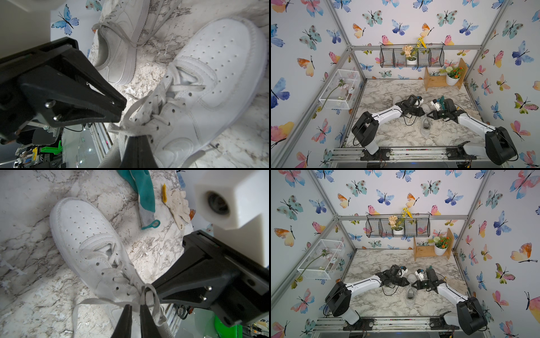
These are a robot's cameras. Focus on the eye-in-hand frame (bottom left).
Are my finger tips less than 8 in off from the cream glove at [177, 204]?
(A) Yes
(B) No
(B) No
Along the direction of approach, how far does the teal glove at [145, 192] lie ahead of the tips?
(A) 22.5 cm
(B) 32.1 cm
(A) 22.5 cm
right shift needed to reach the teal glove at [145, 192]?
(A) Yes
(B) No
(A) Yes
